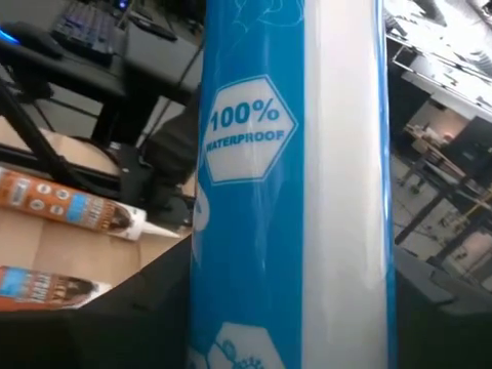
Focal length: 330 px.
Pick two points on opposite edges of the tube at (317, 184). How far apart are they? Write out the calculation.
True size ≈ 4.1 cm
Edge pixels: (198, 184), (388, 184)
Size in the image = 388 − 198 = 190 px
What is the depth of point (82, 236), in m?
0.476
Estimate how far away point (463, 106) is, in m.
4.596
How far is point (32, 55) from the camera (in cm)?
72.1
